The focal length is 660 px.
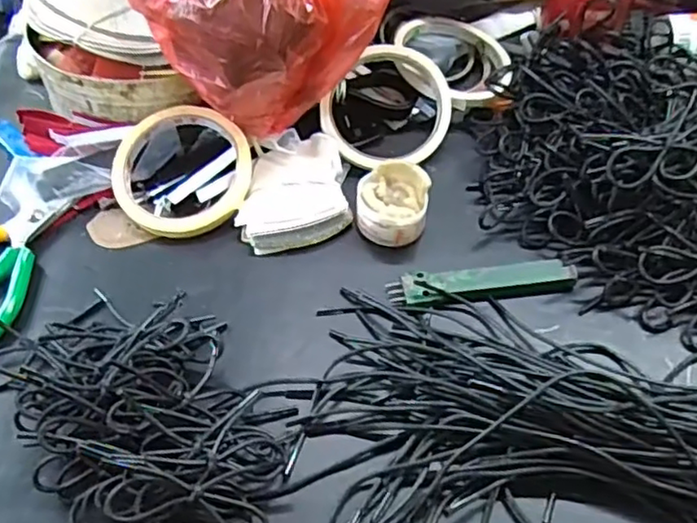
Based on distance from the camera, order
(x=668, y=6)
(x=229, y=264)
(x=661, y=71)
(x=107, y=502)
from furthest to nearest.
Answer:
(x=668, y=6)
(x=661, y=71)
(x=229, y=264)
(x=107, y=502)

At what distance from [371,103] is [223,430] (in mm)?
281

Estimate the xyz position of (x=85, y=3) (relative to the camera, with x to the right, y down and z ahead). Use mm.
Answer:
(-193, -189, 469)

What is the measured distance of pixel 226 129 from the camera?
437mm

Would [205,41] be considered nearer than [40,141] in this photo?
Yes

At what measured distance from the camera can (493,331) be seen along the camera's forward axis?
0.38 m

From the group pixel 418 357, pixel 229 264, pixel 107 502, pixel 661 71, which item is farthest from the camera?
pixel 661 71

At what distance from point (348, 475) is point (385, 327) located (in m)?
0.09

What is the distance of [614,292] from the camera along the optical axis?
1.303 ft

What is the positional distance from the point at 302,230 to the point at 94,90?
18.5 centimetres

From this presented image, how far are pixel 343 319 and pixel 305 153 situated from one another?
129 millimetres

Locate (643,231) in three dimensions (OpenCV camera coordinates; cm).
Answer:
(17.4, -1.8, 40.1)

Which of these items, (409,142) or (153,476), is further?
(409,142)

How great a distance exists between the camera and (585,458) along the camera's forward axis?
1.039ft

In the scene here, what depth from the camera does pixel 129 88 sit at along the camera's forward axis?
447mm

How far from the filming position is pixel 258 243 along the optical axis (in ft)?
1.36

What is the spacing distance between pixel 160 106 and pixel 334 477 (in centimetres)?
28.5

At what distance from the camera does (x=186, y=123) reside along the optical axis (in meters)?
0.45

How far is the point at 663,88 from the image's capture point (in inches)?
17.72

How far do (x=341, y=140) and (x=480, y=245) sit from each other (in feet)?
0.39

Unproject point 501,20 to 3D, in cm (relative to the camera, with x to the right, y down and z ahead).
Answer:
(13.0, -20.5, 56.9)

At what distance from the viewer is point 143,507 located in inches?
11.59

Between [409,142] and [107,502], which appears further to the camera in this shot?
[409,142]
